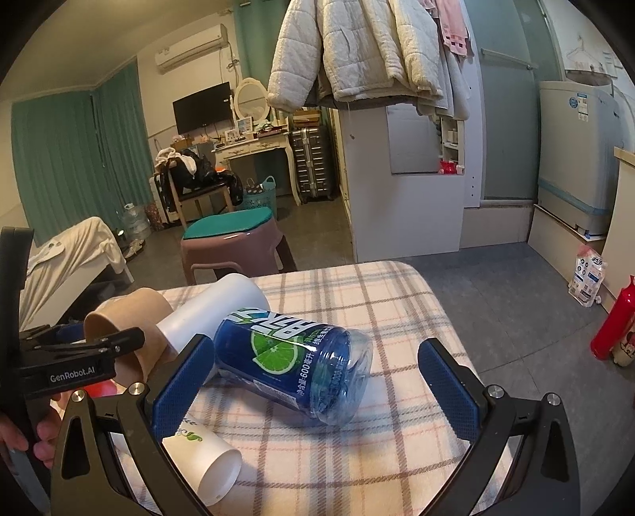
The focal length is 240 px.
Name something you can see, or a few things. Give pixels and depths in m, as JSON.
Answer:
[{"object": "blue bottle", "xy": [293, 364], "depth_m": 0.143}]

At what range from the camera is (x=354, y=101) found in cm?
80.0

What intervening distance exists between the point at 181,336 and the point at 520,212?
66.29 inches

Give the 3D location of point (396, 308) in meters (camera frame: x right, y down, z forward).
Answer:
(0.087, 0.046, 0.257)

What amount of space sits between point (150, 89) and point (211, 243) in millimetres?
3039

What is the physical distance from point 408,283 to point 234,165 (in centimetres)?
242.1

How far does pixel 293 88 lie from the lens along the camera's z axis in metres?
0.67

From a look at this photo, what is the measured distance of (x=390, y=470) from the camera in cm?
11.9

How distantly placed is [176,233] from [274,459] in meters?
2.60

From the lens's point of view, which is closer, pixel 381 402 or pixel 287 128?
pixel 381 402

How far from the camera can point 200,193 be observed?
1.58 meters

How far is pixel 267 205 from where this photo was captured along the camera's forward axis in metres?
1.87

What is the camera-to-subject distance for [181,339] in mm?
173

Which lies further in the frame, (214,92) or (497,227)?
(214,92)

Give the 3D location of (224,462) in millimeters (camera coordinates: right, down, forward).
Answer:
(-59, 125, 110)

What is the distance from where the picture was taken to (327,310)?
10.76 inches

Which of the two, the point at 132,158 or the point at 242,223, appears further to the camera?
the point at 132,158

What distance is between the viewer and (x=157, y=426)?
5.3 centimetres
